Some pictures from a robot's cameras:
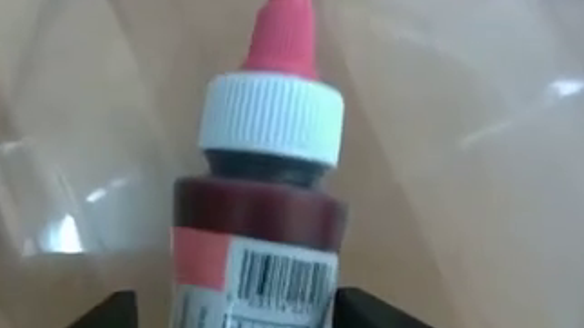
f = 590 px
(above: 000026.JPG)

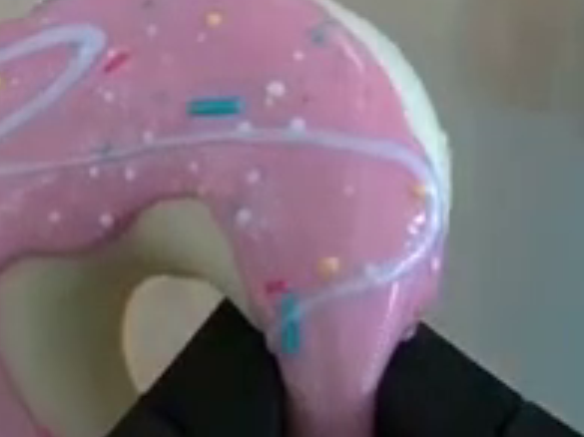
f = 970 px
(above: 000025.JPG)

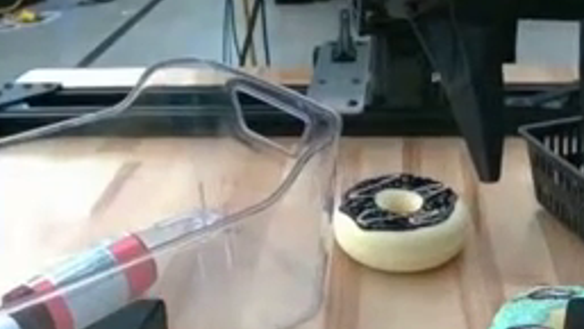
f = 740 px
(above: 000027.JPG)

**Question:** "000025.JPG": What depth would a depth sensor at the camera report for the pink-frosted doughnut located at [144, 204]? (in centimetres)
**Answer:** about 8.6 centimetres

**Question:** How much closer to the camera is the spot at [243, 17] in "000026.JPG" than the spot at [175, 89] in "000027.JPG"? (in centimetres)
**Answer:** 52.8 centimetres

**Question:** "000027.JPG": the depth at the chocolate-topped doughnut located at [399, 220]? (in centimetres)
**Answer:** about 43.0 centimetres

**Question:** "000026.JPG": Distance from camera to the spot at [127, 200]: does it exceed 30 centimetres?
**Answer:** no

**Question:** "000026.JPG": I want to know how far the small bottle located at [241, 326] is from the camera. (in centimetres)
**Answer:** about 9.5 centimetres

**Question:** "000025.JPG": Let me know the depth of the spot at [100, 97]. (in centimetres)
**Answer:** about 8.7 centimetres

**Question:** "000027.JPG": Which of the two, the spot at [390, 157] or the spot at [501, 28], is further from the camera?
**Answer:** the spot at [390, 157]

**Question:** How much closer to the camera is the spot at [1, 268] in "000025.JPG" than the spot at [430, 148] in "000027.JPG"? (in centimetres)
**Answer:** 49.5 centimetres

